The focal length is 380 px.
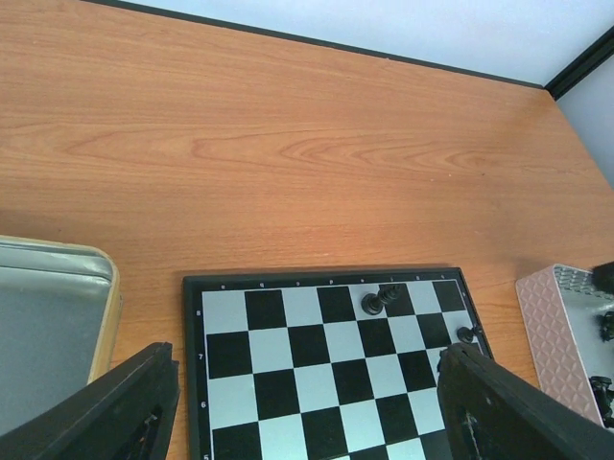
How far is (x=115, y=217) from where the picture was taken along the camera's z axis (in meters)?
0.309

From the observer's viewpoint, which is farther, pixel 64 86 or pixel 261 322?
pixel 64 86

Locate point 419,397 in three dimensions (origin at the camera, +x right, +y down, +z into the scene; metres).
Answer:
(0.096, 0.138, 0.308)

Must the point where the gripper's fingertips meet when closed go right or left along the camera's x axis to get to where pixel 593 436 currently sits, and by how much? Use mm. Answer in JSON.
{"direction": "right", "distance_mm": 40}

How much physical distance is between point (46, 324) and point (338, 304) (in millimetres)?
217

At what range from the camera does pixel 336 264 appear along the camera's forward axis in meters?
0.363

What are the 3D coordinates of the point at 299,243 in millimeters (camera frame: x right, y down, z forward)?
(-4, 12, 359)

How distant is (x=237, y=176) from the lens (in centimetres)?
37.1

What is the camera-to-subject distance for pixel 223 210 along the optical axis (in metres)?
0.347

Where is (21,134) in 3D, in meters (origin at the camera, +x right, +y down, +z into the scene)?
(-0.239, -0.082, 0.314)

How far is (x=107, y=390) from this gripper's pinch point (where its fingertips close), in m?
0.046

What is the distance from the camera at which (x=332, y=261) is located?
0.363 metres

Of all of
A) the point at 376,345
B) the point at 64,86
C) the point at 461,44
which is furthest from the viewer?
the point at 461,44

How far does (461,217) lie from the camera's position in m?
0.460

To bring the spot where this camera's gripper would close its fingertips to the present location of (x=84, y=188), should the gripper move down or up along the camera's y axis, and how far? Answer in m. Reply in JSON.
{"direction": "up", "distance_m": 0.071}

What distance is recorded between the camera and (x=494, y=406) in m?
0.071

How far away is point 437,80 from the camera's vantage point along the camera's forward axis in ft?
1.962

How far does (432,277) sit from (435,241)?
6.3 cm

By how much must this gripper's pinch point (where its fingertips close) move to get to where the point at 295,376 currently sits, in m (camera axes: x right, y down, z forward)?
(-0.007, 0.074, 0.186)

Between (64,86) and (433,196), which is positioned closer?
(64,86)

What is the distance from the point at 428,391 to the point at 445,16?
1.805 feet

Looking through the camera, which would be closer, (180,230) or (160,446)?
(160,446)

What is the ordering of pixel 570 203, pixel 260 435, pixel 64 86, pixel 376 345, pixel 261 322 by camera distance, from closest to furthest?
pixel 260 435, pixel 261 322, pixel 376 345, pixel 64 86, pixel 570 203

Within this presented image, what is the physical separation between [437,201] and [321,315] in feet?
0.766

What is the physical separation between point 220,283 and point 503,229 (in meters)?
0.371

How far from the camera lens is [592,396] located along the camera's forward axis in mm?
327

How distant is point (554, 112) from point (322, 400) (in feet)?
2.306
